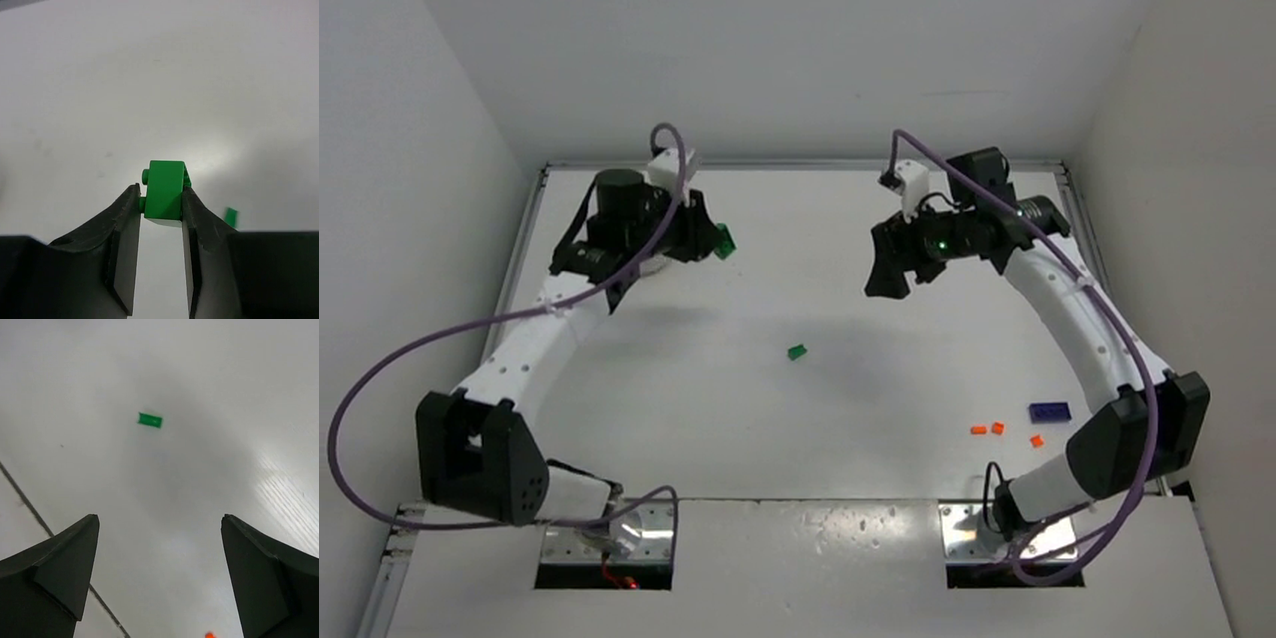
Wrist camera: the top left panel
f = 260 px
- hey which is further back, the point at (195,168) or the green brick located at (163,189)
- the point at (195,168)
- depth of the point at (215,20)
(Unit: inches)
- 18.5 in
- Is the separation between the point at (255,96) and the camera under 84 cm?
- yes
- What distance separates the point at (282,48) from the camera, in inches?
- 19.0 in
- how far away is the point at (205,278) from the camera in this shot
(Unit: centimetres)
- 5.2 cm
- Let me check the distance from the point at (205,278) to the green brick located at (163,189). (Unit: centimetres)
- 8.5 cm
